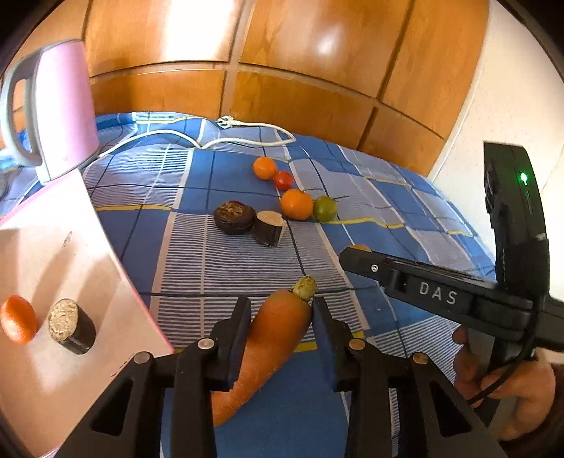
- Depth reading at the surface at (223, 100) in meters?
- around 0.397 meters
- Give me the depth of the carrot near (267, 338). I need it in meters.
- around 0.101 meters
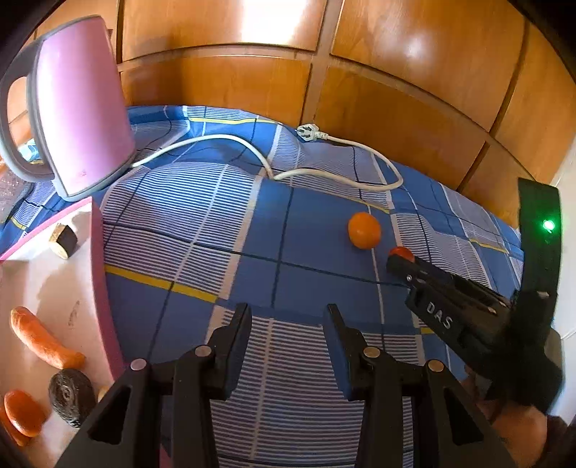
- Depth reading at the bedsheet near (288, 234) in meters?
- around 0.207 meters
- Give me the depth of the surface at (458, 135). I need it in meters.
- around 0.292 meters
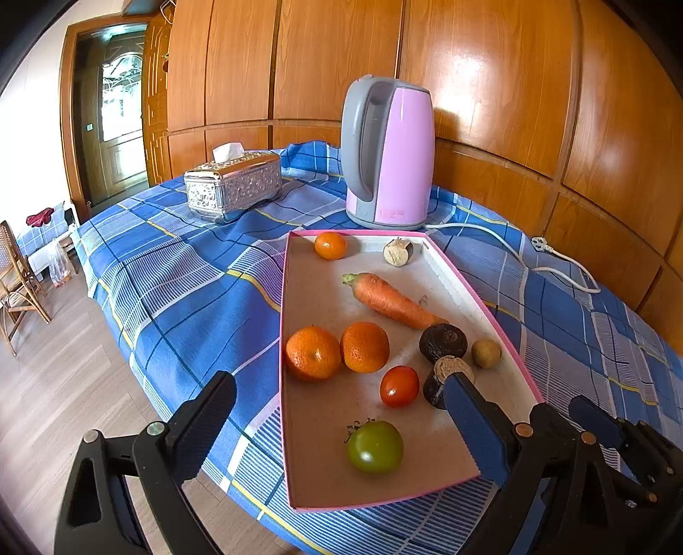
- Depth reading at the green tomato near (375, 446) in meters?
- around 0.126 meters
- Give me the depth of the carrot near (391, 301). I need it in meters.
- around 0.235 meters
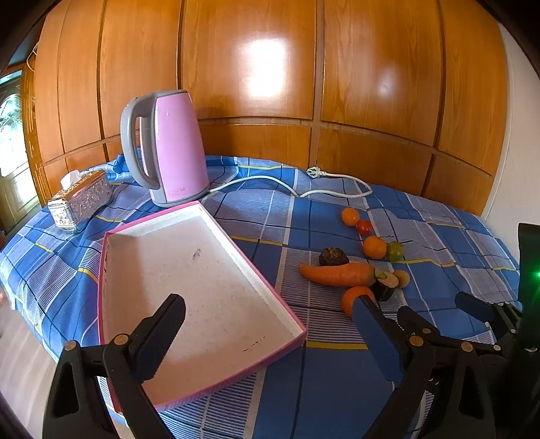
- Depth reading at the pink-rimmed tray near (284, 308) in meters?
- around 0.186 meters
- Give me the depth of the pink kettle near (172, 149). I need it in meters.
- around 0.339 meters
